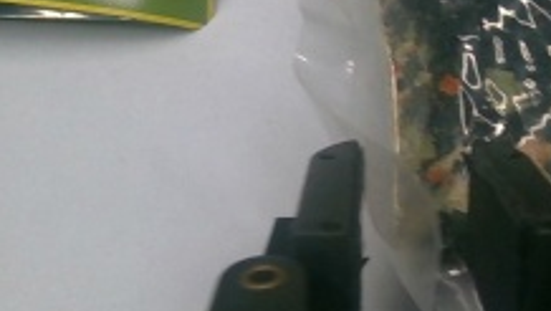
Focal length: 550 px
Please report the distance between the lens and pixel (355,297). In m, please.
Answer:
~0.075 m
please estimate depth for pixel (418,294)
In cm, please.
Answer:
~10.2 cm
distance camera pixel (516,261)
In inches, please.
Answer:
~2.7 in
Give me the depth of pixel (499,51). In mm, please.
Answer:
~122 mm
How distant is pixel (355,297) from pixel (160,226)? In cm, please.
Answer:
~7.5 cm
